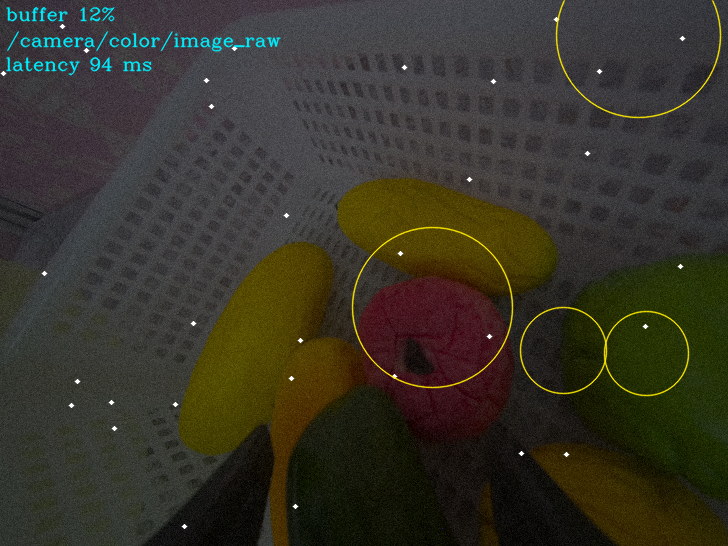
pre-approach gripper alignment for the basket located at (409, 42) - Right by 1.5 centimetres, then up by 10.7 centimetres.
